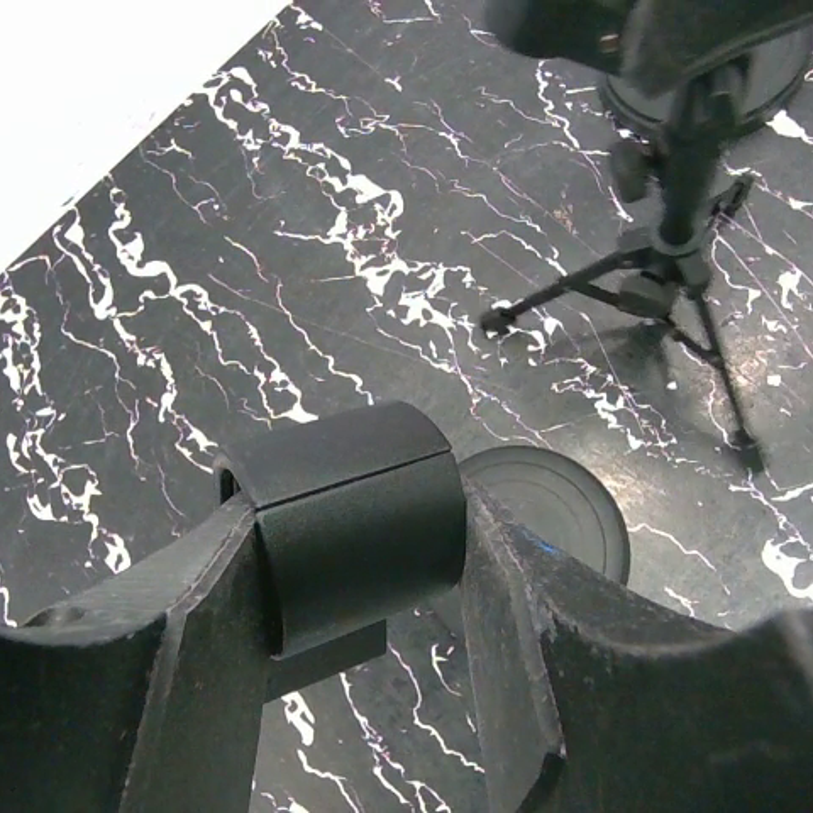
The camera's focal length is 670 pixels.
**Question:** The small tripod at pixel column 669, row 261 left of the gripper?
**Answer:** No

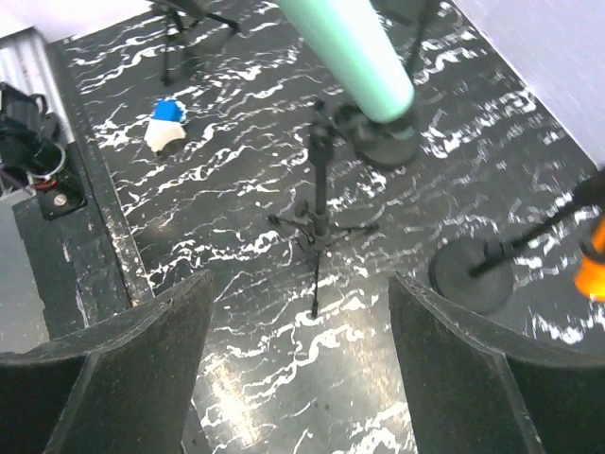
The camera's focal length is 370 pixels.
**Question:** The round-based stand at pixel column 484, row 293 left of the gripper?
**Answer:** No

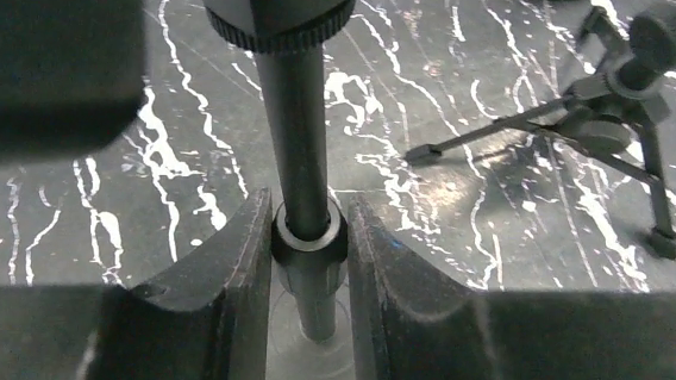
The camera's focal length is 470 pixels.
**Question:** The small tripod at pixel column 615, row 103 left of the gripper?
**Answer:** No

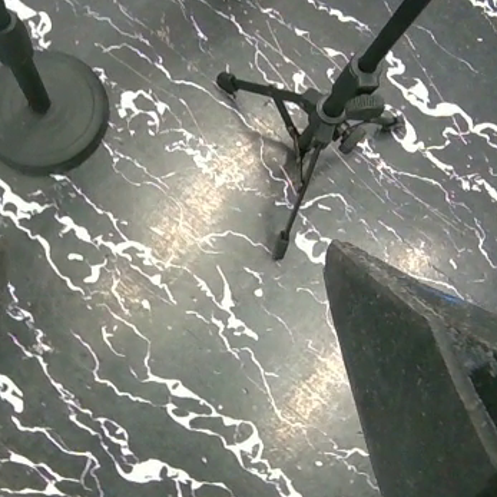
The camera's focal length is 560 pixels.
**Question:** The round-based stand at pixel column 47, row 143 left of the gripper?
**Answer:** Yes

